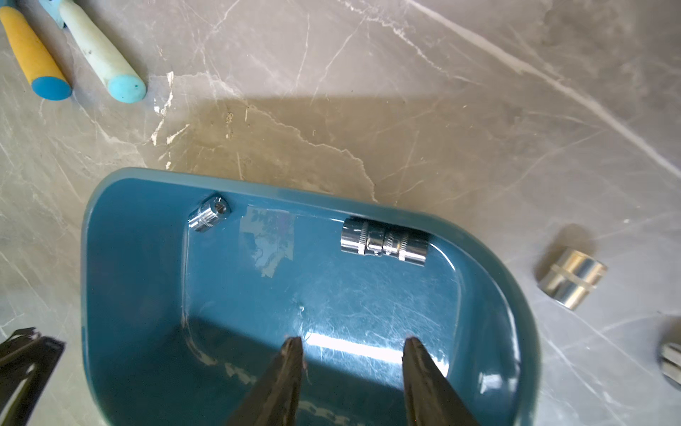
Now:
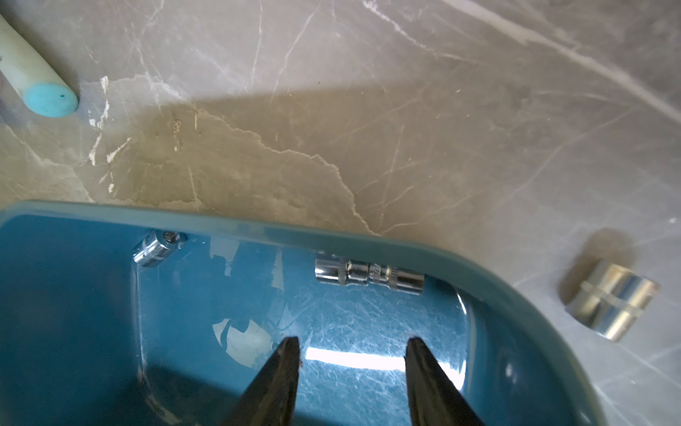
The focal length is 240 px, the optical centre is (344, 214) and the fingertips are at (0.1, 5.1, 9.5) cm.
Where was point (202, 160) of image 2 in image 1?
[249, 147]
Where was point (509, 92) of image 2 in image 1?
[505, 111]
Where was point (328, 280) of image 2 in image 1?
[350, 250]
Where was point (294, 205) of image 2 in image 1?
[323, 189]
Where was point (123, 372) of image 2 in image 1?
[170, 318]
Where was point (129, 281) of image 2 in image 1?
[182, 241]
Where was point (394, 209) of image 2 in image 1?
[406, 198]
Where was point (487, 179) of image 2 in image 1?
[483, 178]
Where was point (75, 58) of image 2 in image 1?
[146, 54]
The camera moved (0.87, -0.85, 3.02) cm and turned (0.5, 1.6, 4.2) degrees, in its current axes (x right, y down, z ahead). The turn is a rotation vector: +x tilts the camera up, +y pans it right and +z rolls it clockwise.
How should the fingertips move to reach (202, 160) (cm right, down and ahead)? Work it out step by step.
Same point in image 1: (249, 147)
Lens distortion: small
Corrected for the turn = (249, 147) rotated by (-0.5, -1.6, -4.2) degrees = (237, 156)
Disparity in x = 237 - 202 = 35 px
Pixels from centre = 237 - 344 = -107 px
Depth = (focal length × move right - pixels from centre × move ahead) / disparity = (240 × 0.87 - (-107) × 3.02) / 35 = (208.8 - (-323.14)) / 35 = 531.94 / 35 = 15.2 cm
Right of the camera ≈ -9.0 cm
Down from the camera ≈ -3.2 cm
From the fingertips = (right, down, depth) - fingertips = (-9.0, -3.2, 15.2) - (0.1, 5.1, 9.5) = (-9.1, -8.3, 5.7) cm
Between the fingers? no
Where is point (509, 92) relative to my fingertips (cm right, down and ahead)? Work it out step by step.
Same point in image 1: (505, 111)
Lens distortion: small
Corrected for the turn = (505, 111) rotated by (-0.5, -1.6, -4.2) degrees = (487, 104)
Disparity in x = 487 - 509 = -22 px
Pixels from centre = 487 - 344 = 143 px
Depth = (focal length × move right - pixels from centre × move ahead) / disparity = (240 × 0.87 - 143 × 3.02) / (-22) = (208.8 - 431.86) / (-22) = -223.06 / (-22) = 10.1 cm
Right of the camera ≈ 6.9 cm
Down from the camera ≈ -4.8 cm
From the fingertips = (right, down, depth) - fingertips = (6.9, -4.8, 10.1) - (0.1, 5.1, 9.5) = (6.8, -9.9, 0.6) cm
Between the fingers? no
